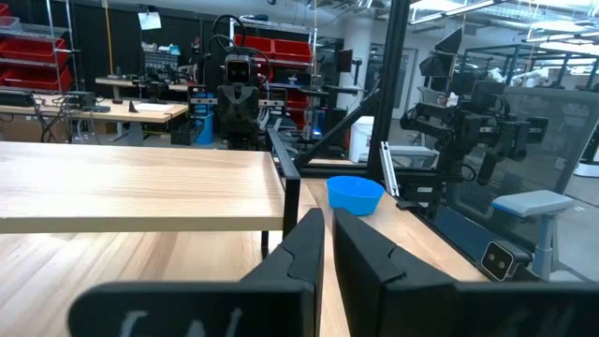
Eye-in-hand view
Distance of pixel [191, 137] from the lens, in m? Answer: roughly 2.227 m
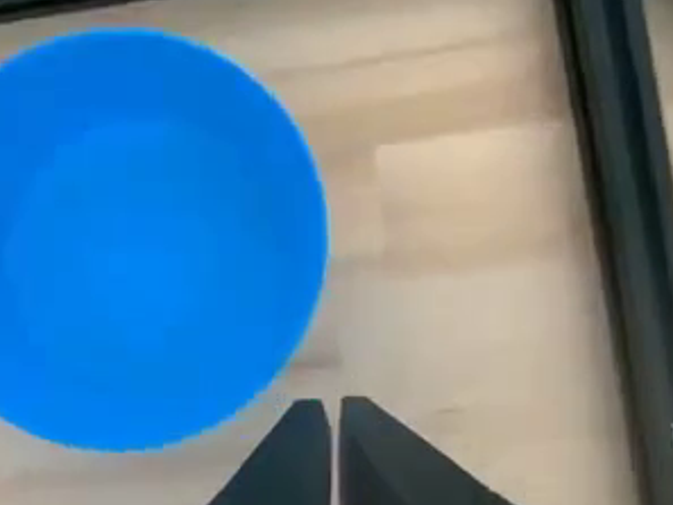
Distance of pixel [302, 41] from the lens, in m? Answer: roughly 0.258 m
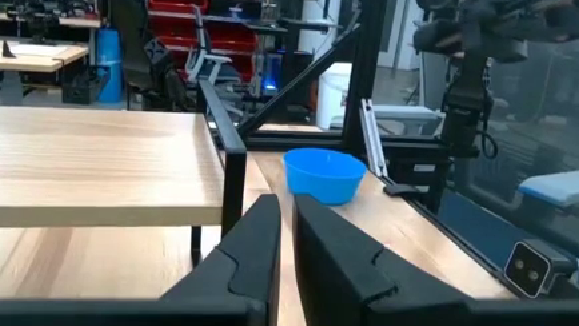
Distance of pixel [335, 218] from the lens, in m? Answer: roughly 0.091 m
